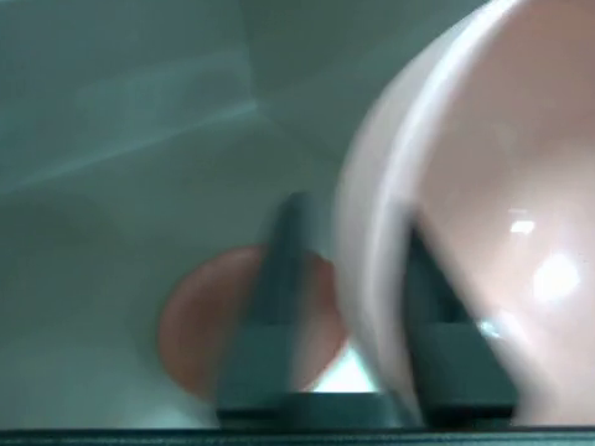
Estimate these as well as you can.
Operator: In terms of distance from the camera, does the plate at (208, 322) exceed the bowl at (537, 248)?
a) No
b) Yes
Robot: b
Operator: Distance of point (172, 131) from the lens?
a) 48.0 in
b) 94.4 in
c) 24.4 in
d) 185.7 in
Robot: c
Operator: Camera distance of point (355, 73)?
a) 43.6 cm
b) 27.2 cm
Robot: a
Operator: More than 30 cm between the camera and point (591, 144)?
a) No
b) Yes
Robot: a
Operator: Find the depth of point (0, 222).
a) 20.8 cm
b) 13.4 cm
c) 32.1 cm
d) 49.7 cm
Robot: d
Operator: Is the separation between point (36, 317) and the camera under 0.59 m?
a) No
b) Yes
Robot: b
